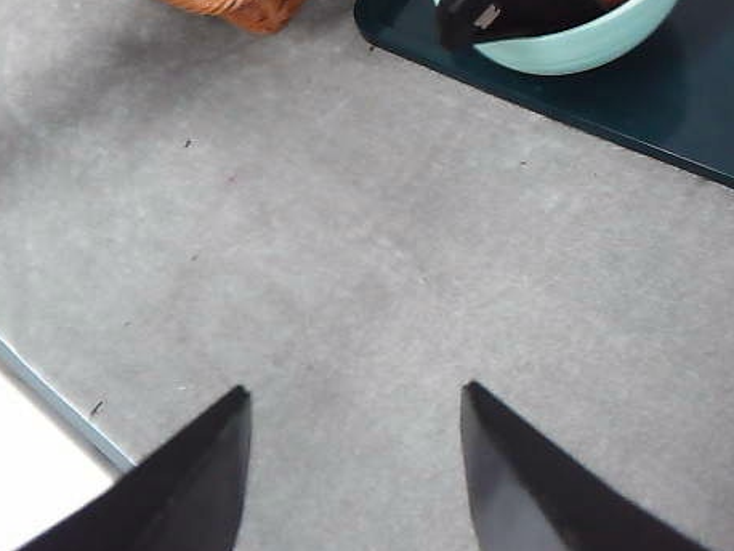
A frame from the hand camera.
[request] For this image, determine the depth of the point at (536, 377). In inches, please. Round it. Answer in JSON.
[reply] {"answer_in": 12}
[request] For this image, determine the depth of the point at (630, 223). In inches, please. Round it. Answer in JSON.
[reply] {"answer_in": 13}
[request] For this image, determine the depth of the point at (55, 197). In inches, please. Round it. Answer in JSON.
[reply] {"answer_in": 17}
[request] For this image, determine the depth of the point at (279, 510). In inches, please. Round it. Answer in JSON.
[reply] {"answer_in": 13}
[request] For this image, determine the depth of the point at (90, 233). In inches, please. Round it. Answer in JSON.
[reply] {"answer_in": 17}
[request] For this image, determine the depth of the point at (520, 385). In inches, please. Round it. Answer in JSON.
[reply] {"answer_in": 12}
